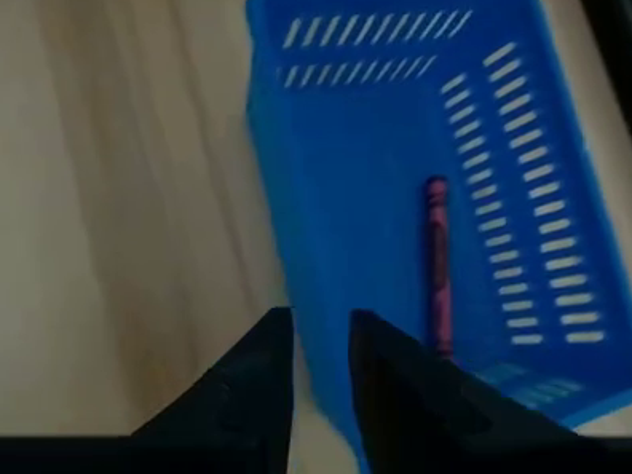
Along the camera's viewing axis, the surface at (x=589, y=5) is 290 mm out.
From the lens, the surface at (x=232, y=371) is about 75 mm away.
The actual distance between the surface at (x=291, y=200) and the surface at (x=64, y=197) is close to 83 mm.
